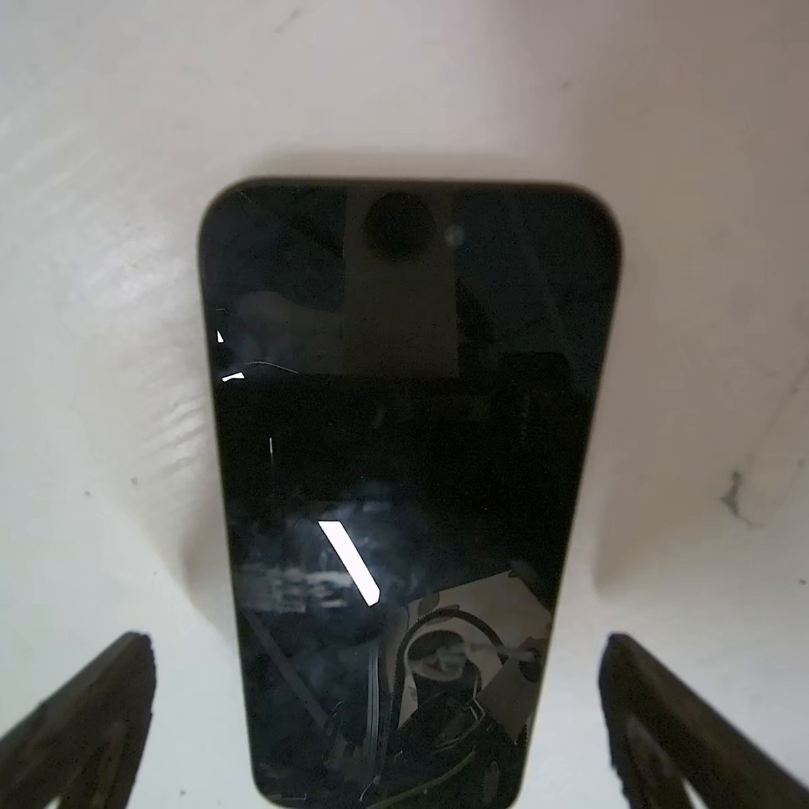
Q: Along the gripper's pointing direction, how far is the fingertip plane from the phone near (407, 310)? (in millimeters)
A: 17
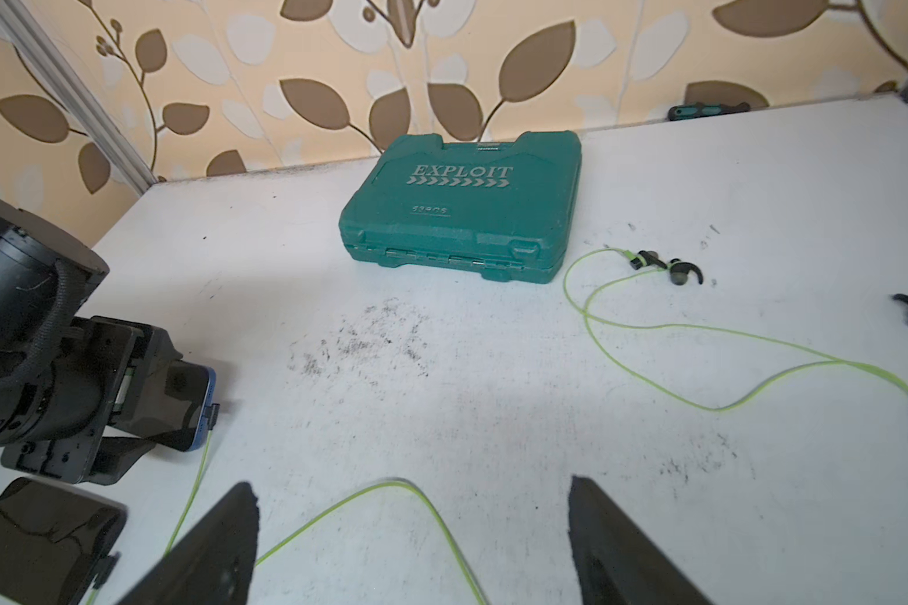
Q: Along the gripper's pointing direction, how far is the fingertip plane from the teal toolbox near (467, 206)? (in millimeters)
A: 341
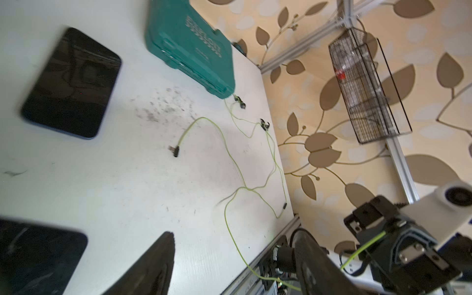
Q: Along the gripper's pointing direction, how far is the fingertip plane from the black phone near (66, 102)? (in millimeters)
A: 152
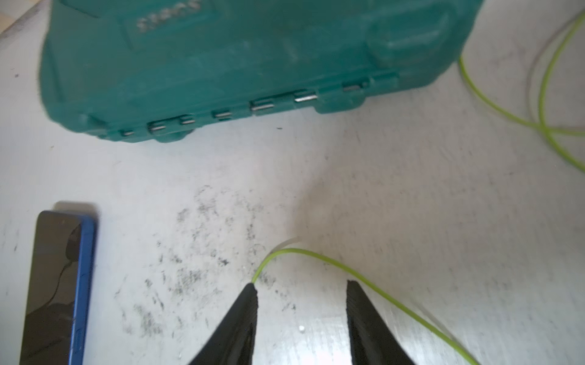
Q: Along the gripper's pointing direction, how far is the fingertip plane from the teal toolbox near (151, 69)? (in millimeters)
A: 56
